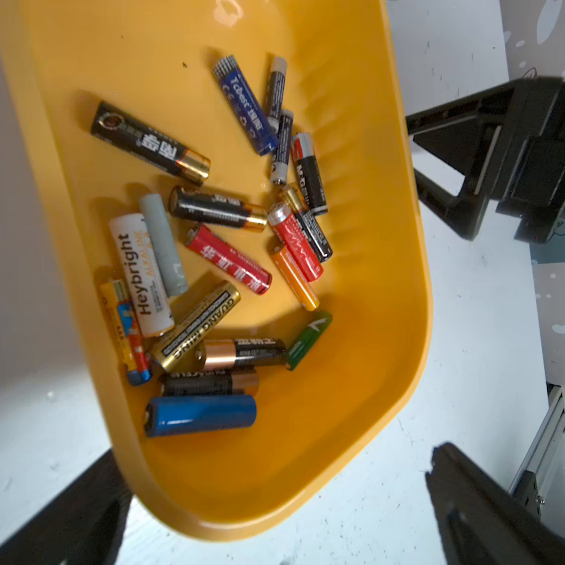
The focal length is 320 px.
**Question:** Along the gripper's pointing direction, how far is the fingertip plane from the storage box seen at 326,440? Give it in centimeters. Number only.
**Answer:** 3.1

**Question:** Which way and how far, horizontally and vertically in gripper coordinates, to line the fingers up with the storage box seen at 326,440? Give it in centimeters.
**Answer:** 1.8 right / 3.4 down

